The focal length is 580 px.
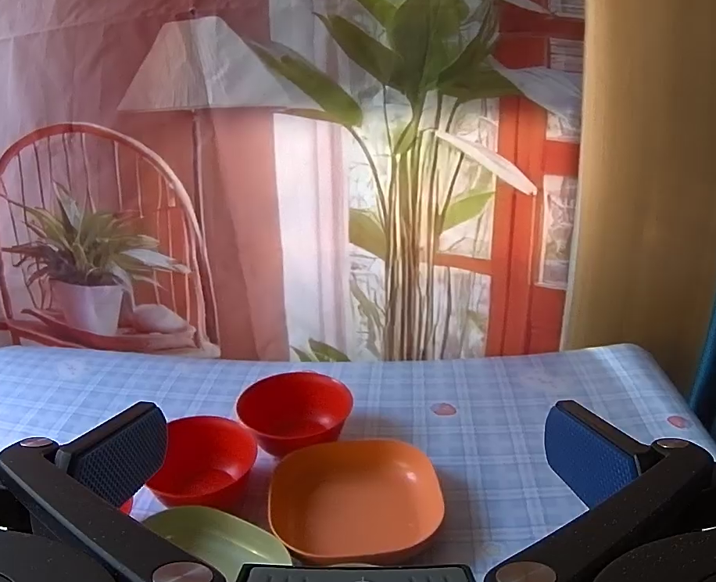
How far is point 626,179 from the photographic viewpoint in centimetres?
75.4

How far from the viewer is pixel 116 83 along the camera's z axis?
0.740 meters

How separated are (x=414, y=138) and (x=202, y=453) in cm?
44.9

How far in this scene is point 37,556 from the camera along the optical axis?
5.7 centimetres

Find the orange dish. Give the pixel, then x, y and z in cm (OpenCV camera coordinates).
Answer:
(355,500), at (-0.2, 19.1, 51.4)

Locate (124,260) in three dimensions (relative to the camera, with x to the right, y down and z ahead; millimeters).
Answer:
(-354, -45, 844)

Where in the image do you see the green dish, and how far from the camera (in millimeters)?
(220, 536), 455 millimeters

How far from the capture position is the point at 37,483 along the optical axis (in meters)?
0.074

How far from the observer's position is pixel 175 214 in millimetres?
806

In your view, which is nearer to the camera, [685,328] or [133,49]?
[133,49]

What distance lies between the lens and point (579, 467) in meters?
0.114

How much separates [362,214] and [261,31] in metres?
0.274

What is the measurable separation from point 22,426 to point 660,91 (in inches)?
36.82

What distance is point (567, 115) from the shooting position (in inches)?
26.70

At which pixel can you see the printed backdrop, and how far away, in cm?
[148, 34], 70.8 cm

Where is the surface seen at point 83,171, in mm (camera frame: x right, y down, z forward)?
(-411, -176, 799)

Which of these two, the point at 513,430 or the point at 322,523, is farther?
the point at 513,430

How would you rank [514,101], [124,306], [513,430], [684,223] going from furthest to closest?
1. [124,306]
2. [684,223]
3. [514,101]
4. [513,430]

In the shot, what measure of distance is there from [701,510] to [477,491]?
1.545ft

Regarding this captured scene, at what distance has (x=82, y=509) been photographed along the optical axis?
0.231ft
